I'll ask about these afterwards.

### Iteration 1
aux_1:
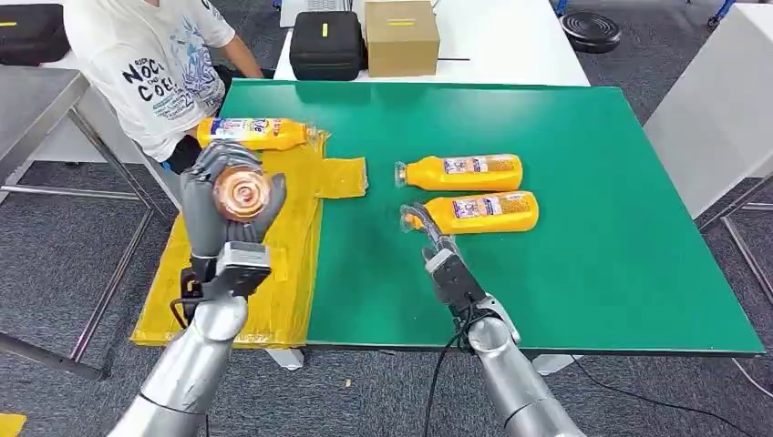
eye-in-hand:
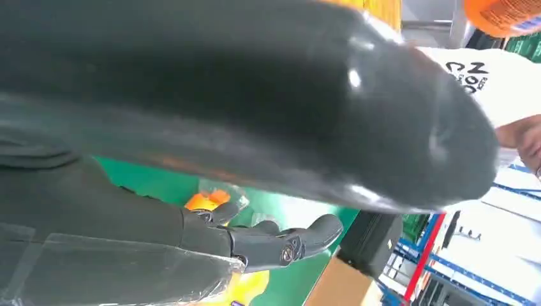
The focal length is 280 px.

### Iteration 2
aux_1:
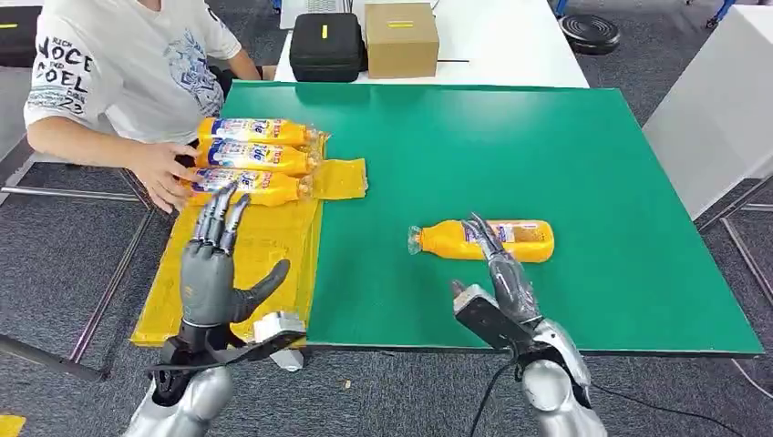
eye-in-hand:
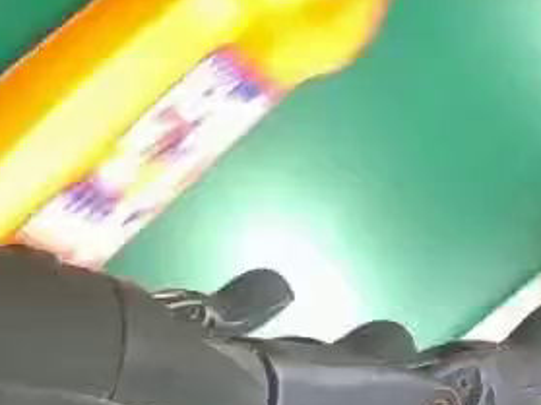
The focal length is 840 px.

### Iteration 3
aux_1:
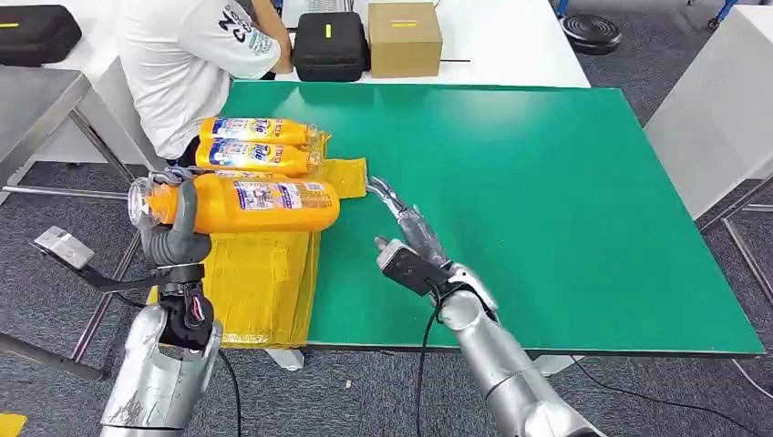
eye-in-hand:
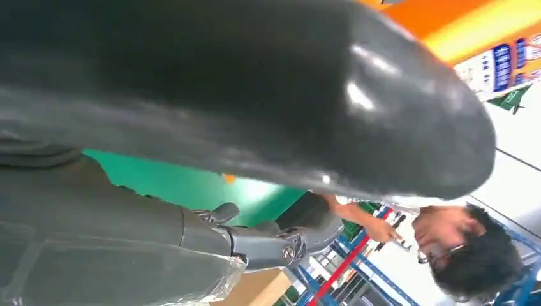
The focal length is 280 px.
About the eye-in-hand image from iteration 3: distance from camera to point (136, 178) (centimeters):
36.3
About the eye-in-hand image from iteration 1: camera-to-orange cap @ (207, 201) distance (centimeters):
29.1
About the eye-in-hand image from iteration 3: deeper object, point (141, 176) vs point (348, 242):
point (348, 242)
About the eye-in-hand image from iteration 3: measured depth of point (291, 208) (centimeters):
83.2
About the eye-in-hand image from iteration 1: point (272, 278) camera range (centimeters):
52.5
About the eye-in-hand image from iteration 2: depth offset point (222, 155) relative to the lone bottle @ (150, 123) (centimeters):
12.7
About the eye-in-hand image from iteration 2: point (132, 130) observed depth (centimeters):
30.1
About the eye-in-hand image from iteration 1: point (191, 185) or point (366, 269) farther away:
point (366, 269)
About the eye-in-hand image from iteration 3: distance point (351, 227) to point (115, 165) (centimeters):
271.0
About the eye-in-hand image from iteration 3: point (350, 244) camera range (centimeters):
266.6
